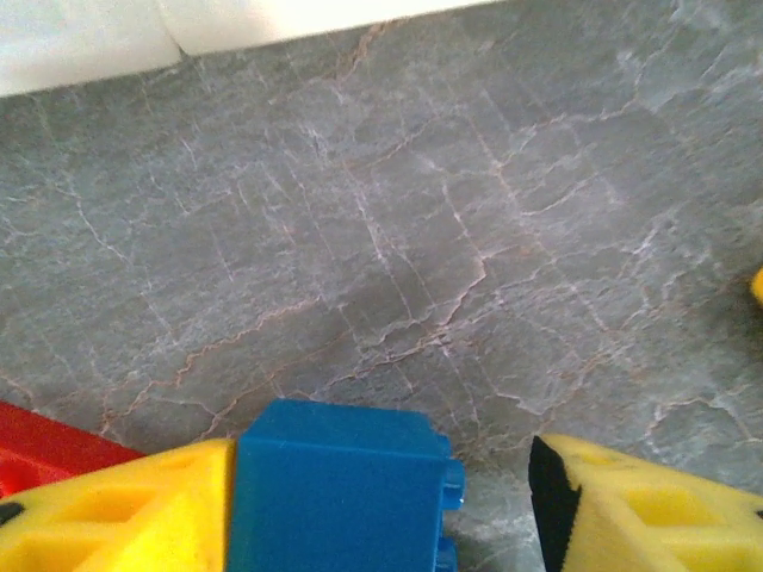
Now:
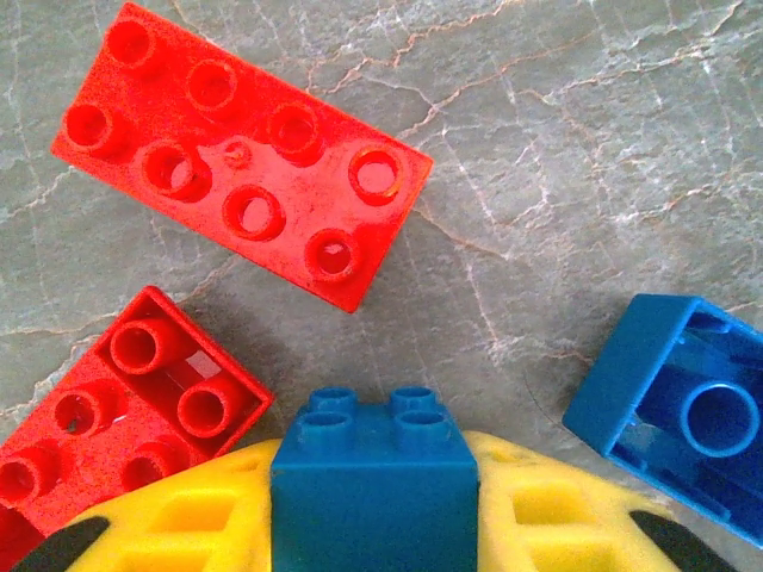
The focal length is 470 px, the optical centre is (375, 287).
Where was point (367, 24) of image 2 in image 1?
[149, 351]
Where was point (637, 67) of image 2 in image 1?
[387, 358]
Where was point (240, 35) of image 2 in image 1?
[38, 373]
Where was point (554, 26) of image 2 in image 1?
[311, 333]
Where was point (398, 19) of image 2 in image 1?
[175, 343]
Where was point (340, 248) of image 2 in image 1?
out of view
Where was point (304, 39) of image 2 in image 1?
[95, 371]
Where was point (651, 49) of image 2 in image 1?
[397, 342]
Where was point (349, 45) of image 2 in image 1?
[136, 371]
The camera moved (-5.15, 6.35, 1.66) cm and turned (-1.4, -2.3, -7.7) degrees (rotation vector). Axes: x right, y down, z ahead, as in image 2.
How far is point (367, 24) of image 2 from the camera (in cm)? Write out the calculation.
Match in image 1: (149, 351)
Lens distortion: small
With the camera's turn undone = (149, 351) rotated by (1.4, 2.3, 7.7) degrees = (167, 309)
Parallax in y = 309 - 24 = 285 px
Pixels from centre = 309 - 287 = 22 px
Depth = (focal length * move down - pixels from centre * move ahead) / parallax = (470 * 6.35 - 22 * 1.66) / 285 = (2984.5 - 36.52) / 285 = 2947.98 / 285 = 10.3 cm
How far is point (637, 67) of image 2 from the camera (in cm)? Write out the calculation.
Match in image 1: (387, 358)
Lens distortion: small
With the camera's turn undone = (387, 358) rotated by (1.4, 2.3, 7.7) degrees = (397, 349)
Parallax in y = 349 - 67 = 282 px
Pixels from centre = 349 - 287 = 62 px
Depth = (focal length * move down - pixels from centre * move ahead) / parallax = (470 * 6.35 - 62 * 1.66) / 282 = (2984.5 - 102.92) / 282 = 2881.58 / 282 = 10.2 cm
